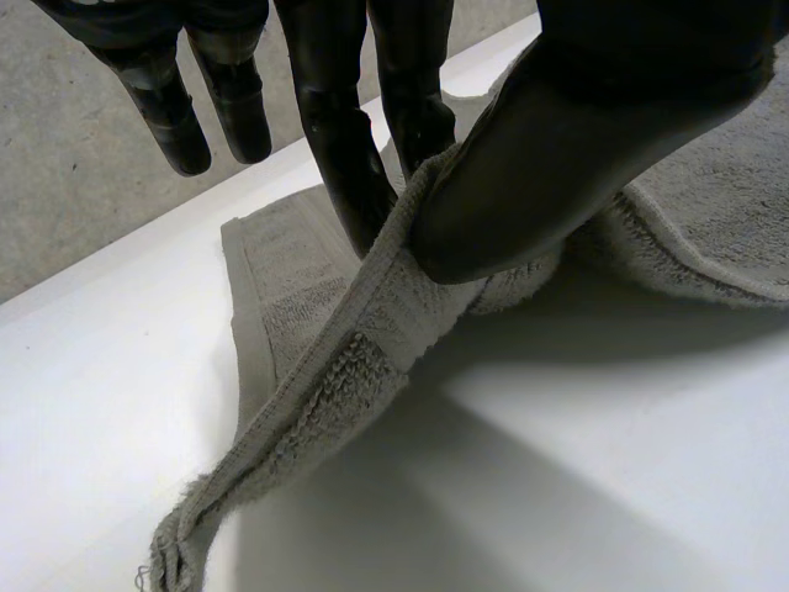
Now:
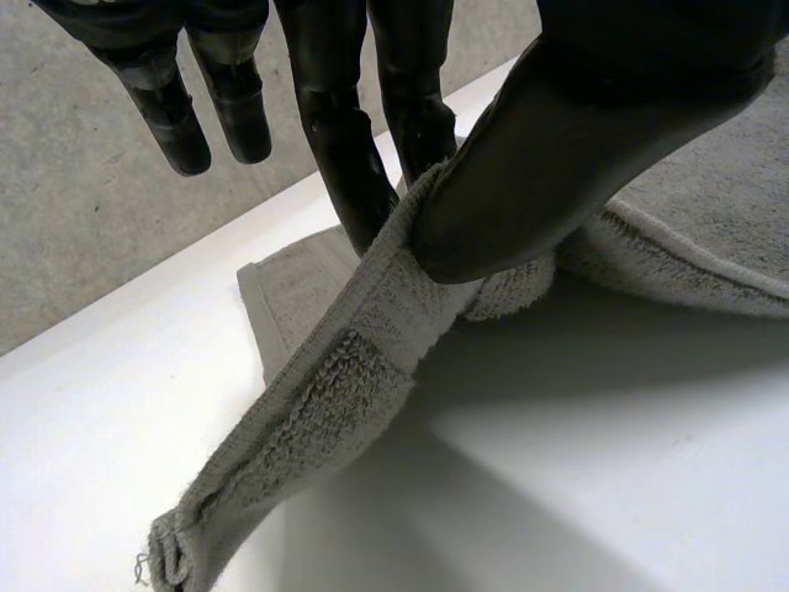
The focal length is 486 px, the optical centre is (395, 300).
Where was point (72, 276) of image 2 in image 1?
[49, 237]
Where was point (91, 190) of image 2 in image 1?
[69, 147]
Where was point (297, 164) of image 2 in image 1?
[285, 128]
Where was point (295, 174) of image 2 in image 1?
[283, 138]
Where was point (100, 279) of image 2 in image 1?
[79, 241]
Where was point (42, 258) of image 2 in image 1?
[17, 217]
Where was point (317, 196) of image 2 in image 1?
[305, 160]
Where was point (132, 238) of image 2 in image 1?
[112, 199]
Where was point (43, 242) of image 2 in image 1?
[18, 200]
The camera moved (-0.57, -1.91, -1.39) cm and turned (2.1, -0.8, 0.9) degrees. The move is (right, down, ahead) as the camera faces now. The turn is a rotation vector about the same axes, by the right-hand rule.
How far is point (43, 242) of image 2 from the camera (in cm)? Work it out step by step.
In image 1: (18, 200)
Lens distortion: small
Without the rotation = (18, 200) rotated by (-2.1, 0.8, -0.9) degrees = (30, 225)
Disparity in y = 225 - 242 = -17 px
Pixels from centre = 225 - 300 = -75 px
Depth = (focal length * move down - pixels from centre * move ahead) / disparity = (486 * (-1.91) - (-75) * (-1.39)) / (-17) = (-928.26 - 104.25) / (-17) = -1032.51 / (-17) = 60.7 cm
